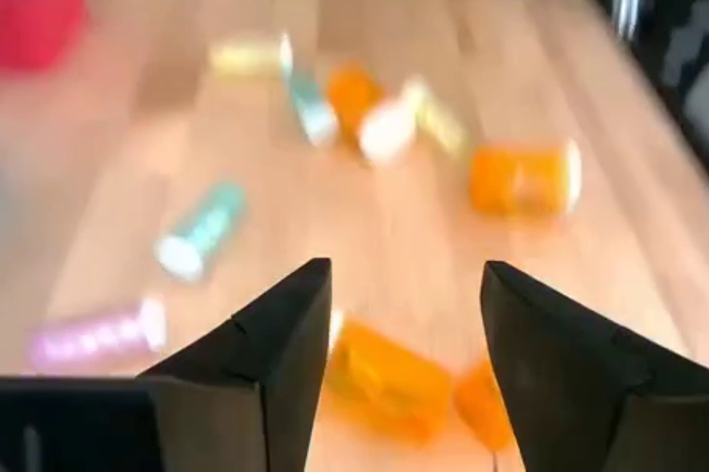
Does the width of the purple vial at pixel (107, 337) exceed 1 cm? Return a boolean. true
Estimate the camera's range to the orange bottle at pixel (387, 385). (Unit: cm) 24.1 cm
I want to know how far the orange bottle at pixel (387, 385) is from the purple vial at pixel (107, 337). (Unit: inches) 5.7 in
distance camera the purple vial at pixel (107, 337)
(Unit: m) 0.257 m
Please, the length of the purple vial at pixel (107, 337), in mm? 69 mm
